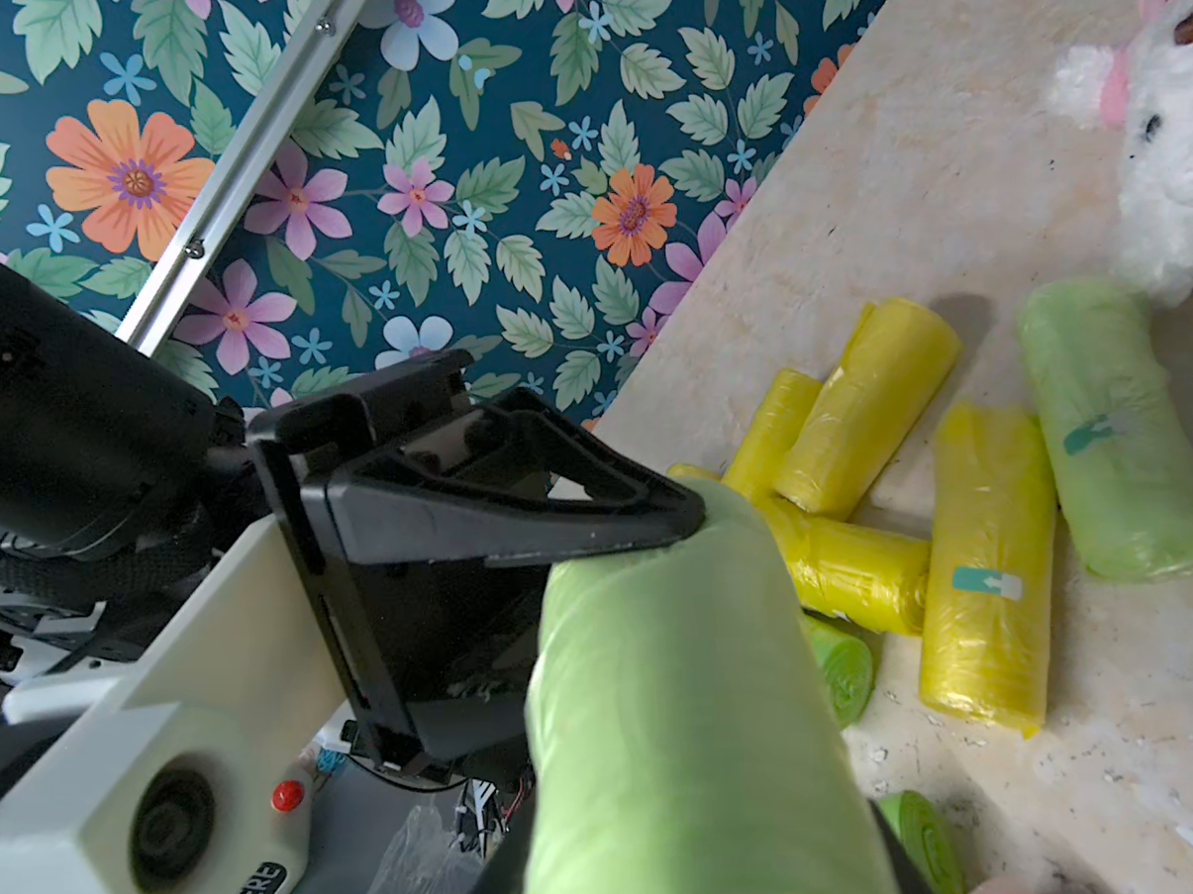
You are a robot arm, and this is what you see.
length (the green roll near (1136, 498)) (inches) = 5.6
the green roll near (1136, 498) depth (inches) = 10.4
